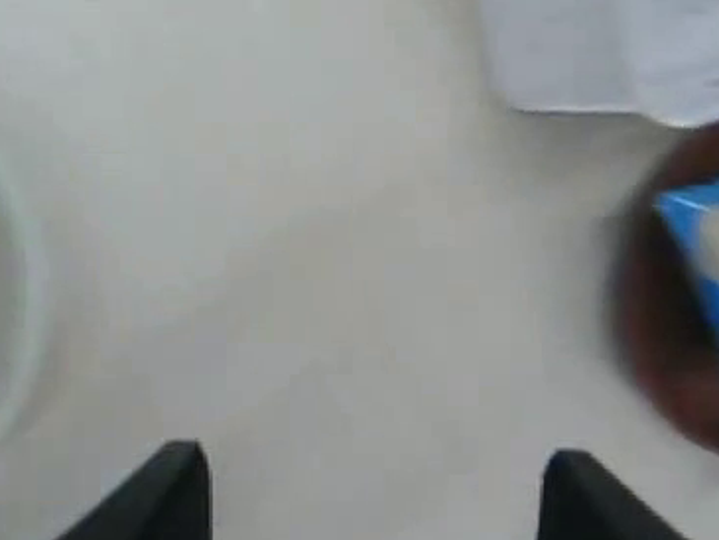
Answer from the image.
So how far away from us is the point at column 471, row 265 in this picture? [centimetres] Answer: 36.2
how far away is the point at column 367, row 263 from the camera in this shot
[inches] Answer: 13.6
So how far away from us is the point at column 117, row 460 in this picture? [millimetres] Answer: 316
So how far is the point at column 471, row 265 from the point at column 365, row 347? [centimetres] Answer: 5.2
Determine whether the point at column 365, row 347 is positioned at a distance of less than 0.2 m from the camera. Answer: no
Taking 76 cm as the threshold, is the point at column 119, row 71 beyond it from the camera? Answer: no
